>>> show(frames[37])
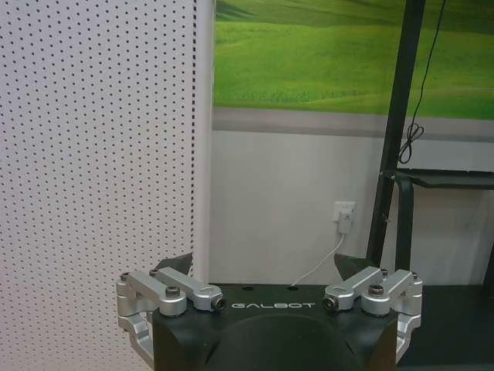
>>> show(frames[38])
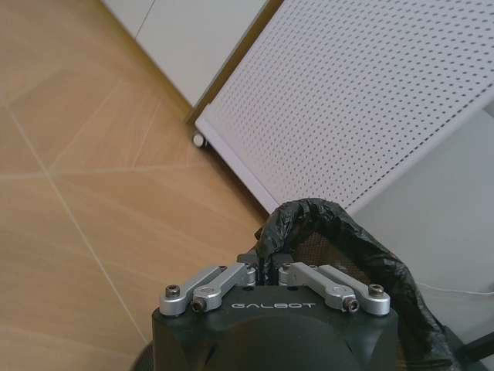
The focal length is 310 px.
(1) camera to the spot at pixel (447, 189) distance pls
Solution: Looks like 112.5 cm.
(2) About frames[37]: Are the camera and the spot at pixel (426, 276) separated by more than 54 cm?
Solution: Yes
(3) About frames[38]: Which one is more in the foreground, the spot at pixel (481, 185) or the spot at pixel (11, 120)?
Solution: The closer one is the spot at pixel (11, 120).
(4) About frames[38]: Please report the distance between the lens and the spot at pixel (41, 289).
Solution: Roughly 43.2 cm from the viewpoint.
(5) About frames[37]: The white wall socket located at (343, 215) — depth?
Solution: That's 119.9 cm.
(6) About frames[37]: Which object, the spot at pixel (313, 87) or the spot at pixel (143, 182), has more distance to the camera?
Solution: The spot at pixel (313, 87).
